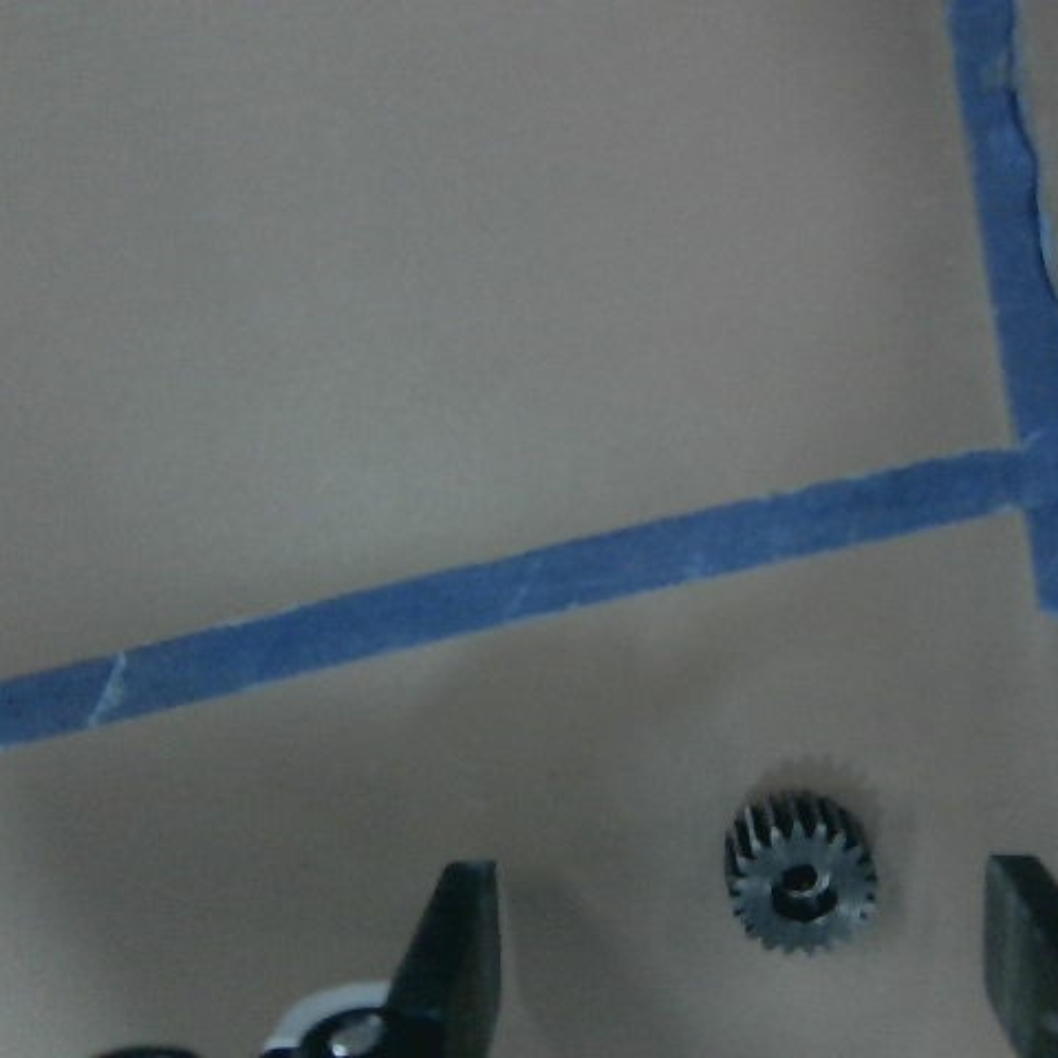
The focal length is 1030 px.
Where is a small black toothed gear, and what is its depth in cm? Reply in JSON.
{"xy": [801, 880], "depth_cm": 16.8}
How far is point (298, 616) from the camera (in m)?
0.16
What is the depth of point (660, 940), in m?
0.17
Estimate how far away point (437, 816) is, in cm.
16.7
